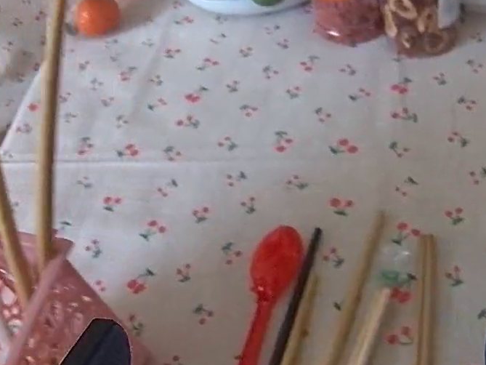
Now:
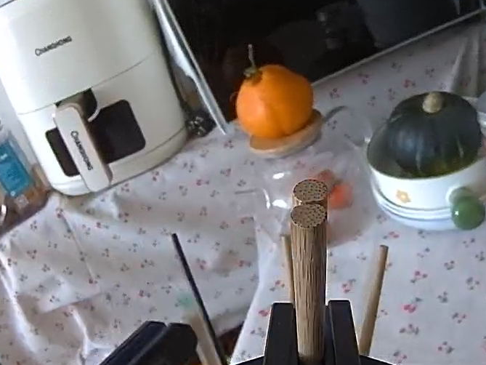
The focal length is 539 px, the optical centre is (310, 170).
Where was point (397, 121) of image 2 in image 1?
out of view
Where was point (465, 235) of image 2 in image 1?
[268, 21]
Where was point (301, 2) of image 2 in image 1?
out of view
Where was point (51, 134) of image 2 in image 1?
out of view
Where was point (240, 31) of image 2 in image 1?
out of view
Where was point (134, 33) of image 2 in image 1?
out of view
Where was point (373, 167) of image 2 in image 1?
out of view
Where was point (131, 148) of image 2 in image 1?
out of view
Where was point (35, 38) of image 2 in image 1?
out of view
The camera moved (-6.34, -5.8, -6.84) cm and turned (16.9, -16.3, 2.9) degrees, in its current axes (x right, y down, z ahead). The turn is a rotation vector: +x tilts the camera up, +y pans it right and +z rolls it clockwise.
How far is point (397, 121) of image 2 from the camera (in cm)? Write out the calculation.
In image 1: out of view, so can't triangulate
Estimated depth ~ 54.8 cm
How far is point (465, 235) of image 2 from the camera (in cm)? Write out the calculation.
In image 1: (268, 21)
Lens distortion: too large to triangulate
Estimated depth ~ 52.2 cm
